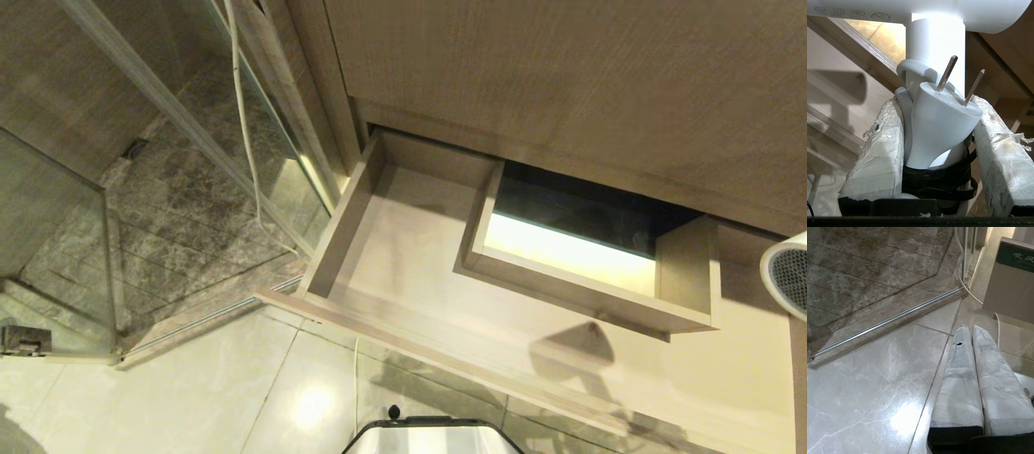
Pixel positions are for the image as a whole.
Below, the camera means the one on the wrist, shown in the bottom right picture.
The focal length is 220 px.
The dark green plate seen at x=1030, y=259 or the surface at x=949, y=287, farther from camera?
The surface at x=949, y=287.

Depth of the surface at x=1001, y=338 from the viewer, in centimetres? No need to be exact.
About 68 cm.

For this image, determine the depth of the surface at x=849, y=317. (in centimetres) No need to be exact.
About 75 cm.

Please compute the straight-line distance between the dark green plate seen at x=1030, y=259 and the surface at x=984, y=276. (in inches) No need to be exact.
About 18 in.

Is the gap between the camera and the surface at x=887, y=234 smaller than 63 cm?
No.

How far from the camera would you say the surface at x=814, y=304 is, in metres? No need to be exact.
About 0.79 m.

